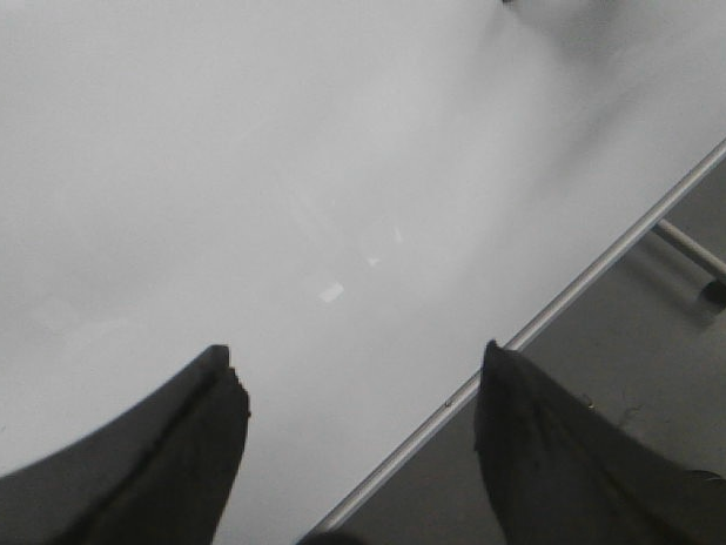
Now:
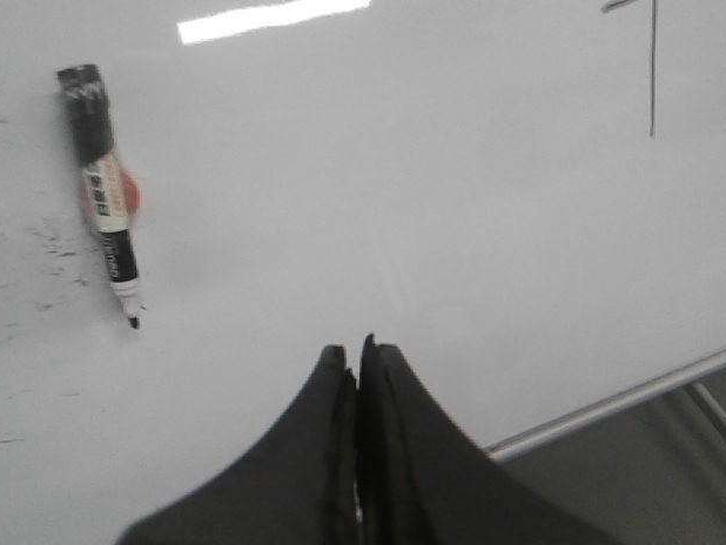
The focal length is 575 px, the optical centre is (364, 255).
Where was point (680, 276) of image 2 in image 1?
[580, 178]
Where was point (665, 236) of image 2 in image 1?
[554, 147]
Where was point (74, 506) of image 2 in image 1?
out of view
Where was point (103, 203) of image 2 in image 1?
out of view
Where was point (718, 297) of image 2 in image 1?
[623, 181]
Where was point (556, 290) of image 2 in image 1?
[460, 246]
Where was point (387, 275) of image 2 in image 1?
[277, 312]
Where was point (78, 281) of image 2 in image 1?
out of view
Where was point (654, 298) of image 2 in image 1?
[561, 210]
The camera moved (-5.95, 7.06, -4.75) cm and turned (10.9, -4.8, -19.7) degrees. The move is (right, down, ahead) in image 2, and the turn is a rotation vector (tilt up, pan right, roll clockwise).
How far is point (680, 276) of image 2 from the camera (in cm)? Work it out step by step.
Match in image 1: (580, 178)
Lens distortion: small
Corrected for the turn = (580, 178) rotated by (-10.9, 4.8, 19.7) degrees = (632, 374)
Disparity in y = 374 - 276 = 98 px
Pixels from centre = 374 - 255 = 119 px
Depth = (focal length · move down - pixels from centre · move ahead) / disparity = (575 · 7.06 - 119 · (-4.75)) / 98 = (4059.5 - (-565.25)) / 98 = 4624.75 / 98 = 47.2 cm
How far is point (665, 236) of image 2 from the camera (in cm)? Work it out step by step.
Match in image 1: (554, 147)
Lens distortion: small
Corrected for the turn = (554, 147) rotated by (-10.9, 4.8, 19.7) degrees = (614, 334)
Disparity in y = 334 - 236 = 98 px
Pixels from centre = 334 - 255 = 79 px
Depth = (focal length · move down - pixels from centre · move ahead) / disparity = (575 · 7.06 - 79 · (-4.75)) / 98 = (4059.5 - (-375.25)) / 98 = 4434.75 / 98 = 45.3 cm
